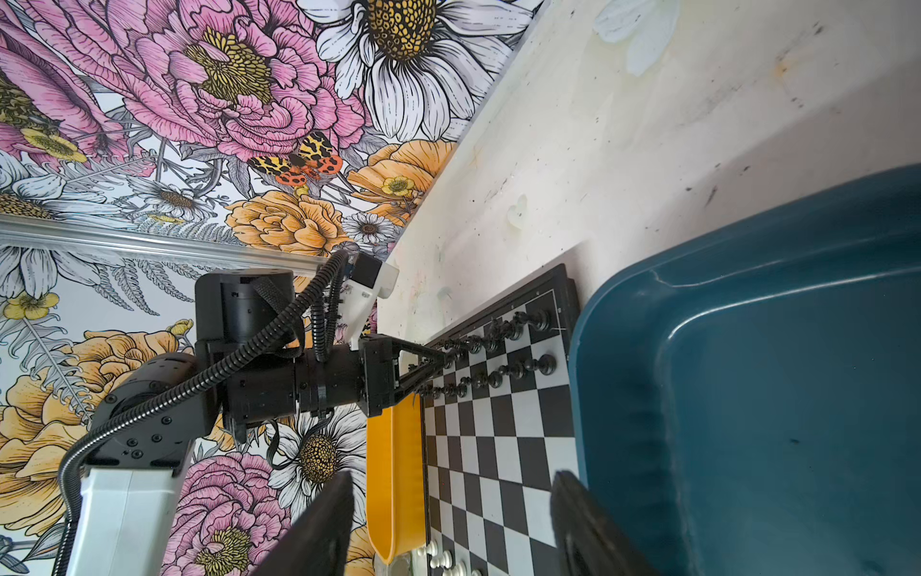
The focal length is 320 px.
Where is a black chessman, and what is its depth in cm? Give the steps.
Pixel: (538, 318)
Opposite edges: (513, 320), (550, 320)
Apparent span = 550 − 513 = 37 px
Physical span ≈ 3.2 cm
Distance from the camera = focal length × physical span / apparent span = 320 × 3.2 / 37 = 27.7 cm
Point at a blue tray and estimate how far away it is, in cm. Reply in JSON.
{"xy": [746, 356], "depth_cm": 16.3}
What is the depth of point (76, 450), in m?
0.23
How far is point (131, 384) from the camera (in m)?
0.24
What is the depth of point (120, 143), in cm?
49.7
